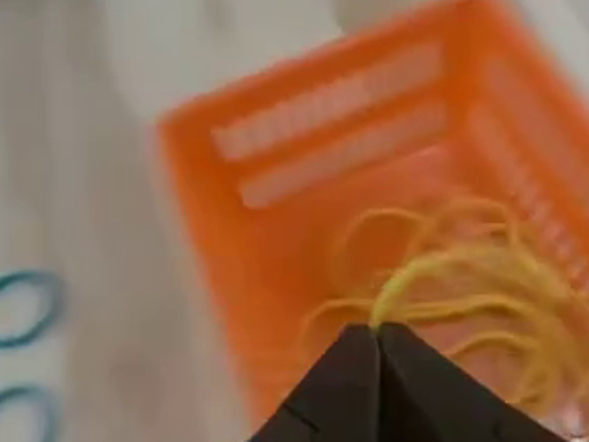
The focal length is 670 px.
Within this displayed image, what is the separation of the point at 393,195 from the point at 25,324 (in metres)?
0.141

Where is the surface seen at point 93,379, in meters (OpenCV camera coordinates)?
(-0.069, 0.054, 0.226)

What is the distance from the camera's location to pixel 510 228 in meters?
0.221

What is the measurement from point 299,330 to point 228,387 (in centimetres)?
3.0

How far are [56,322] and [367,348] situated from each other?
6.89 inches

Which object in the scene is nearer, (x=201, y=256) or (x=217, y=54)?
(x=201, y=256)

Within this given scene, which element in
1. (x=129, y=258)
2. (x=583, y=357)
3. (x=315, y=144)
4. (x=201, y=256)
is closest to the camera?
(x=201, y=256)

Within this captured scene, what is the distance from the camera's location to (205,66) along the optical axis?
28.6 cm

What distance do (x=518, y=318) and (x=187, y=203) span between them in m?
0.108

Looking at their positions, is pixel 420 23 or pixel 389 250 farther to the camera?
pixel 389 250

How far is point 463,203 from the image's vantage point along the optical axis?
23.0cm

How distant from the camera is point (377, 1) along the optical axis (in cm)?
28.8

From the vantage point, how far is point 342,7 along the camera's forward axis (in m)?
0.290

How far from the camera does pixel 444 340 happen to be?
20.7 cm

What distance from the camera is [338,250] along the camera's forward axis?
23.0 centimetres

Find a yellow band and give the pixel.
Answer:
(442, 289)

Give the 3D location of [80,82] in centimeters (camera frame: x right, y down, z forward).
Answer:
(-9.4, -6.1, 29.4)

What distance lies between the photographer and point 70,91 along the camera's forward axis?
292mm
